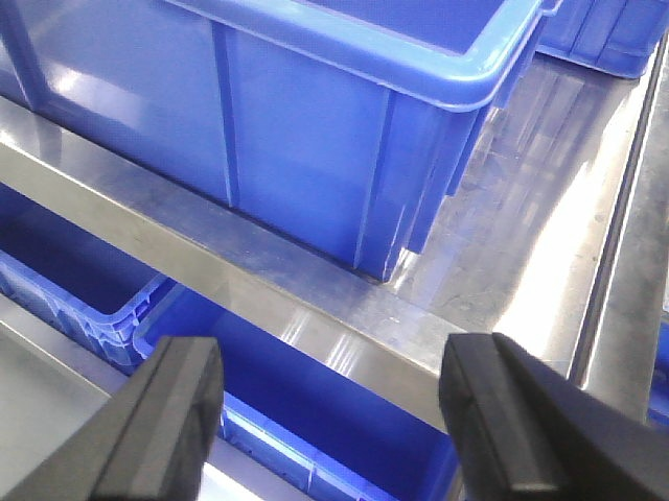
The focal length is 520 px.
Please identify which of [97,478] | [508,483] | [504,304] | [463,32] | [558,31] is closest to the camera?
[97,478]

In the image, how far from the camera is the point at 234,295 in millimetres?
353

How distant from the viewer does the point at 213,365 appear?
0.110 meters

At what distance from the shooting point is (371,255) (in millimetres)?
337

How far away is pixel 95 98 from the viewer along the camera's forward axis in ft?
1.248

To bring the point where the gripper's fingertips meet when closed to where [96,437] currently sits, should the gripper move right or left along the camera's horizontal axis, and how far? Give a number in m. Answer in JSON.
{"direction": "left", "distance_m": 0.035}

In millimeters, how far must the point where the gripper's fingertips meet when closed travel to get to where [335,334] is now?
201

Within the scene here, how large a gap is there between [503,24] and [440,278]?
6.95 inches

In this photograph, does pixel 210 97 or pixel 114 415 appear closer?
pixel 114 415

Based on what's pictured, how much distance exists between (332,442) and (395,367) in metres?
0.513

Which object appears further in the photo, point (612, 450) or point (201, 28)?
point (201, 28)

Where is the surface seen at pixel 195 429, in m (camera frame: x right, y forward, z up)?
(-0.027, 0.103, -0.039)

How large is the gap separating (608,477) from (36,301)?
2.937 feet

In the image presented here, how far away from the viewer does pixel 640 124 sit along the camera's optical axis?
532mm

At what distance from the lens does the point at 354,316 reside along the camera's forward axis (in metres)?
0.312

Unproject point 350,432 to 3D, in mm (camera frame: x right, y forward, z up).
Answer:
(25, 773, -298)

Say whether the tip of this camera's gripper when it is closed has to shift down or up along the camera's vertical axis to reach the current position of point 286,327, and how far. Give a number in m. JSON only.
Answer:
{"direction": "down", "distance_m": 0.033}

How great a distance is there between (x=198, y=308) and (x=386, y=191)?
536 mm

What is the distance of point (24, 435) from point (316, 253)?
1054 millimetres

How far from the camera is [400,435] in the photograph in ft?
2.547

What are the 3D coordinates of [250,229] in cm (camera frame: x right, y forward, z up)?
(-5.7, 35.1, 0.2)

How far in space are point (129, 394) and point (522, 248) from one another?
361mm

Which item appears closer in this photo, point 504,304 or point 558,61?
point 504,304

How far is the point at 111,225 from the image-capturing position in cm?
38.3

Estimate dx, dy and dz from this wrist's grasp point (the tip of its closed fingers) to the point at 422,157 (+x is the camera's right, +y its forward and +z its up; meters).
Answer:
(0.046, 0.151, 0.069)

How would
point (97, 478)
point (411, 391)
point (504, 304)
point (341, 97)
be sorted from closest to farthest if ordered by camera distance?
1. point (97, 478)
2. point (341, 97)
3. point (411, 391)
4. point (504, 304)

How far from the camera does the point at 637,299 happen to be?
35.2cm
